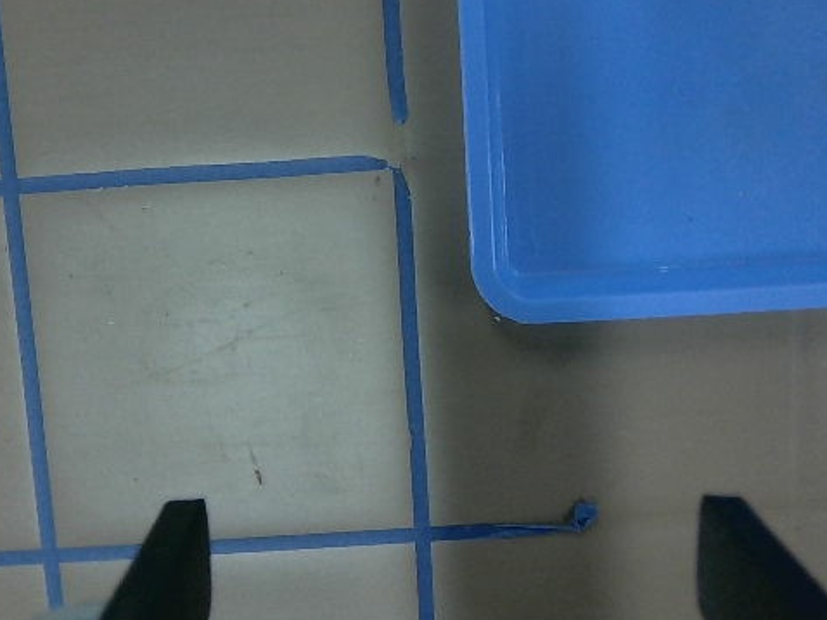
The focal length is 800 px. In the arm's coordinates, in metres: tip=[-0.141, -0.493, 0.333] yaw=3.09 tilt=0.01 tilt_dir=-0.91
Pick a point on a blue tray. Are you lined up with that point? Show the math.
Blue tray: pixel (705, 40)
Going straight down, the gripper lands at: (420, 256)
Offset right in the image ≈ 0.173 m
Offset up in the image ≈ 0.130 m
Image right, in the arm's axes = (cos(yaw), sin(yaw)) = (cos(3.09), sin(3.09)) = (-0.999, 0.052)
Image up, in the arm's axes = (-sin(yaw), cos(yaw)) = (-0.052, -0.999)
Move = offset right × image right + offset up × image up = 0.173 × (-0.999, 0.052) + 0.130 × (-0.052, -0.999) = (-0.180, -0.121) m
Goal = tip + move = (-0.141, -0.493) + (-0.180, -0.121) = (-0.321, -0.614) m
Length of the move = √((-0.180)² + (-0.121)²) = 0.217 m
Lined up (within 0.02 m)? 0.217 ≥ 0.02, so no
